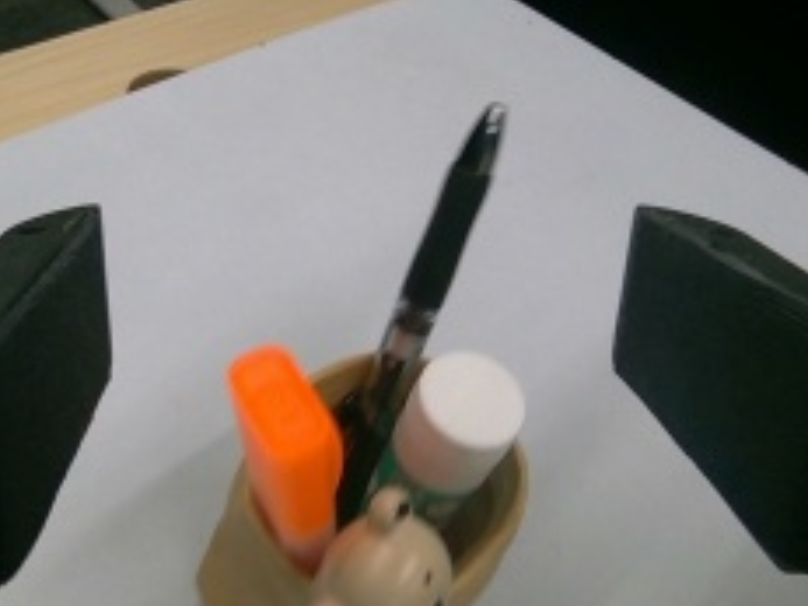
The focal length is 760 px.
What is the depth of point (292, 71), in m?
0.439
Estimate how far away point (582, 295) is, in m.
0.348
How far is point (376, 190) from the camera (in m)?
0.378
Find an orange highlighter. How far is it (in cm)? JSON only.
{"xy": [281, 443], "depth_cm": 14.5}
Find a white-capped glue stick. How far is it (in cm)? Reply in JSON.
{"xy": [459, 415], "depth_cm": 17.1}
